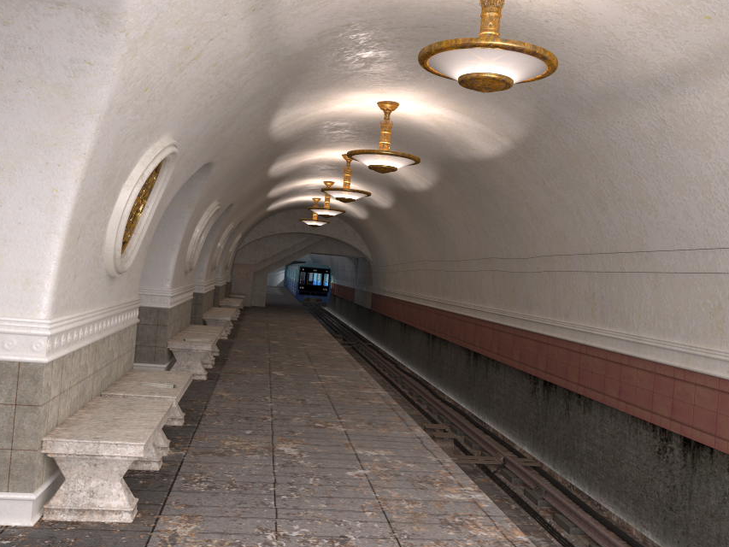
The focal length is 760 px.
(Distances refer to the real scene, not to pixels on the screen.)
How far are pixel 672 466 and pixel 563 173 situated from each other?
3.66 meters

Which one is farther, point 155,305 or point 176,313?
point 176,313

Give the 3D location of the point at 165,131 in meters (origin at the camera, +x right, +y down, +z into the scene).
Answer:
(-1.55, -1.11, 5.96)

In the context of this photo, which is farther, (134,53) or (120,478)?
(120,478)

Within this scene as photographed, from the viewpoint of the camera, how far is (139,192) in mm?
6219

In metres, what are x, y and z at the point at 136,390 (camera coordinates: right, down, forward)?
(-1.96, 1.00, 6.60)

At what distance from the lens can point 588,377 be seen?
32.7ft

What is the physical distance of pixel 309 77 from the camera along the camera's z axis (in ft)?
26.7

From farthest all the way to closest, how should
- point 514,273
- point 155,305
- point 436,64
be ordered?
point 514,273 > point 155,305 > point 436,64

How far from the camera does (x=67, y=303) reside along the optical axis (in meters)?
5.03

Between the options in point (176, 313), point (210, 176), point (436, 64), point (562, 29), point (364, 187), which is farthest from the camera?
point (364, 187)

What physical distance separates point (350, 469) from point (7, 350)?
9.85 ft

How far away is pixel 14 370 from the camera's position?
15.1 ft

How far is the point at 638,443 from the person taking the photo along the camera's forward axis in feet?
28.6

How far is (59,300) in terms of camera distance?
480 centimetres

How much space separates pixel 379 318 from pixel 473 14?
22393 mm

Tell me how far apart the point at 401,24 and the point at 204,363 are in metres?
6.85

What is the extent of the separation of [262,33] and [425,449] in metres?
4.14

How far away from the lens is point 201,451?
6679mm

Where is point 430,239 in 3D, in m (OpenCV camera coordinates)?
(1.61, -0.83, 18.51)

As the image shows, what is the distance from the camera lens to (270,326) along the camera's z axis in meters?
21.5

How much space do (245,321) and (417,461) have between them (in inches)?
625

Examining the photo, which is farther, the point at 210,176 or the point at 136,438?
the point at 210,176
